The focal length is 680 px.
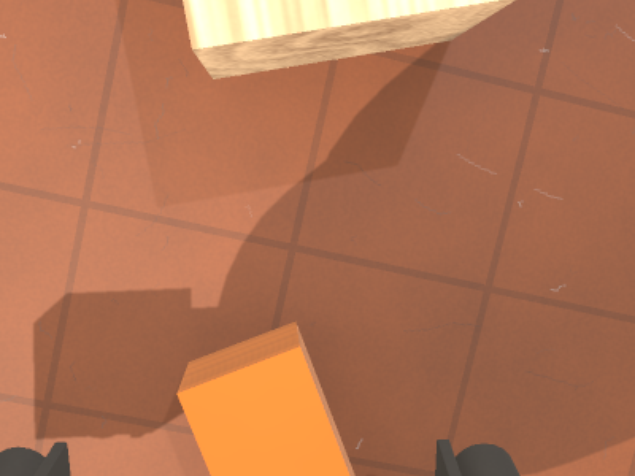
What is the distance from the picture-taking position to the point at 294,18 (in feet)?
0.305

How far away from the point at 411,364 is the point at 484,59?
6.3cm

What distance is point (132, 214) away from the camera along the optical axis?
5.15 inches

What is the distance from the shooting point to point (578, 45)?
133 mm

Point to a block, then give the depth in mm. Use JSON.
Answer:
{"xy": [275, 441], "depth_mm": 120}

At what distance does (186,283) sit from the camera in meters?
0.133

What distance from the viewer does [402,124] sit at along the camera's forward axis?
0.435 feet

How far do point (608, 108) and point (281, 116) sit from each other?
0.215 feet

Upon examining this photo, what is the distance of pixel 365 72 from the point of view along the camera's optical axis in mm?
131

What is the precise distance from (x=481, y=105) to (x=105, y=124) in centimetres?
7.3

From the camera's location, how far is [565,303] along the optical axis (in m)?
0.139

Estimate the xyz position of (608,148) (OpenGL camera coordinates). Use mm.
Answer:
(59, 18, -136)

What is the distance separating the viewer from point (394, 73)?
0.430 feet

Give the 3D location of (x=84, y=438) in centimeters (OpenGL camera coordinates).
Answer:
(-4.6, -4.0, -13.5)
